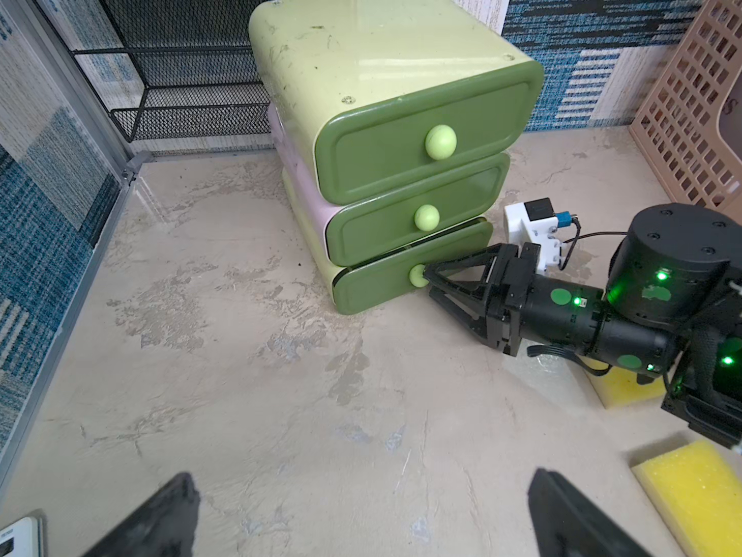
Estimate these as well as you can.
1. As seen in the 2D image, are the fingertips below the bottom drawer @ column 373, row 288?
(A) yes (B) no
(A) yes
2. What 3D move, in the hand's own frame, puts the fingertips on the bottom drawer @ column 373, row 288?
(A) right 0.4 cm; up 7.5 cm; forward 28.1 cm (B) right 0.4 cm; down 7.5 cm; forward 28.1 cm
(B) right 0.4 cm; down 7.5 cm; forward 28.1 cm
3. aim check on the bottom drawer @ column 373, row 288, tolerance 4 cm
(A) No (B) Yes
(A) No
